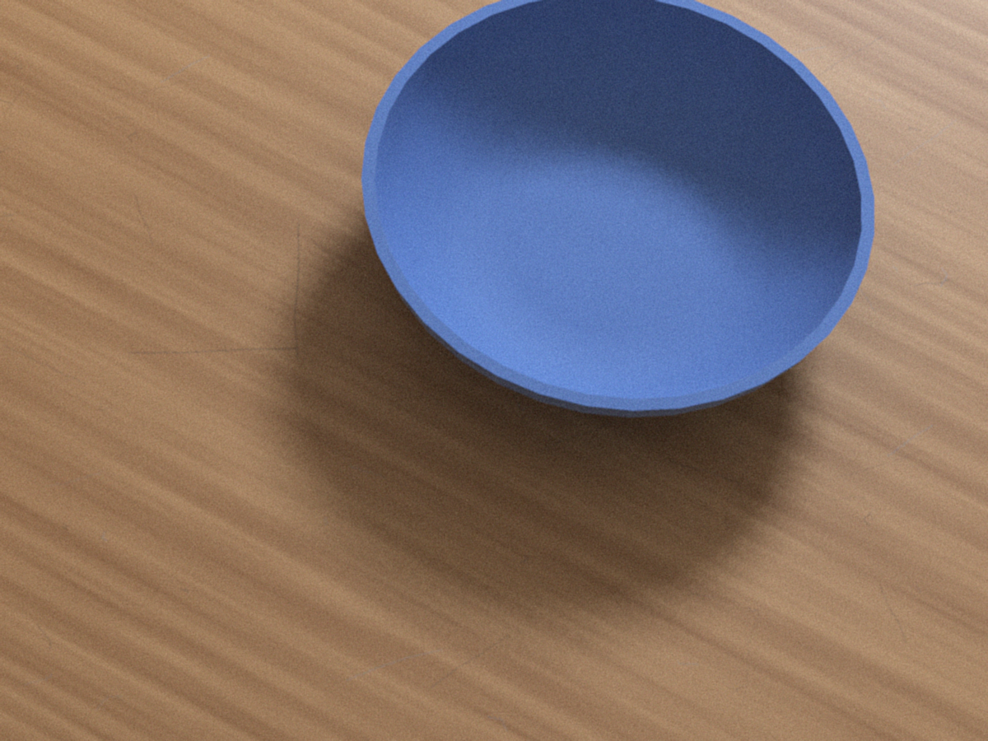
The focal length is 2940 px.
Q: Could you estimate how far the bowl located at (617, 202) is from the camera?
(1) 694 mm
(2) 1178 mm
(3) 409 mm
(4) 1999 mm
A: 1
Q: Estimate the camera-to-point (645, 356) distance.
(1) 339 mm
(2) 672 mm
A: 2
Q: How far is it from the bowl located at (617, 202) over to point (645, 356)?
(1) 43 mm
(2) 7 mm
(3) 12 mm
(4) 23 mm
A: 1
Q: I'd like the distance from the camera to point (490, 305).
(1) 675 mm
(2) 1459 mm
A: 1
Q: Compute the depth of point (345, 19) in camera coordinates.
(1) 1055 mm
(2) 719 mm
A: 2
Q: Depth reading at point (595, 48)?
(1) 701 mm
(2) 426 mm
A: 1
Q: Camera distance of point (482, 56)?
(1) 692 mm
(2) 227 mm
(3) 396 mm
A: 1
